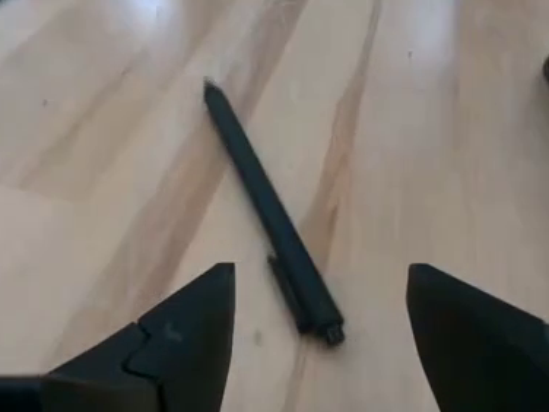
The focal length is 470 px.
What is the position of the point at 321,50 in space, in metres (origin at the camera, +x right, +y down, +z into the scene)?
(0.026, -0.086, 0.260)

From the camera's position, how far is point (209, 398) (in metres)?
0.08

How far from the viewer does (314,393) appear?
0.433 ft

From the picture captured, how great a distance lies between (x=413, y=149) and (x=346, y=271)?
0.07 metres

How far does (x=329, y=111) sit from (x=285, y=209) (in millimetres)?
67

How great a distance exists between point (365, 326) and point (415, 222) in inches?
1.93

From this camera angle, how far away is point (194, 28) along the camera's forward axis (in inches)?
10.82

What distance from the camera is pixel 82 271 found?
158 mm

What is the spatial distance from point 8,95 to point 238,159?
0.412 ft

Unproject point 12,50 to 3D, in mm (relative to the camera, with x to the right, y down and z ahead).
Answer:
(-144, -85, 255)

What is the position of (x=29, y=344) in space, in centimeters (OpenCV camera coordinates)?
(-7.3, 4.1, 14.0)

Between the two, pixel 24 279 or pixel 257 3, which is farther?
pixel 257 3

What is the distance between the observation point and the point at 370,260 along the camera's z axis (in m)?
0.16

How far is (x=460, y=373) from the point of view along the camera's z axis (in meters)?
0.08

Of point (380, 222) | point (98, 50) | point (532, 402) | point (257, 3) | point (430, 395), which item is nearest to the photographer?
point (532, 402)

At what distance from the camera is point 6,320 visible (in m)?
0.14

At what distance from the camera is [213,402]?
3.38 inches

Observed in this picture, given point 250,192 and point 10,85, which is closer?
point 250,192

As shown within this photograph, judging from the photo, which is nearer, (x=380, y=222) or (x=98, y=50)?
(x=380, y=222)

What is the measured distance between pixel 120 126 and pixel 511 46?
0.725ft

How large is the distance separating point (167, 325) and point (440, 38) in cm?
25.8

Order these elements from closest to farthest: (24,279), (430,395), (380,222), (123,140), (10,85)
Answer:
(430,395), (24,279), (380,222), (123,140), (10,85)

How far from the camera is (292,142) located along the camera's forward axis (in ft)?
0.68
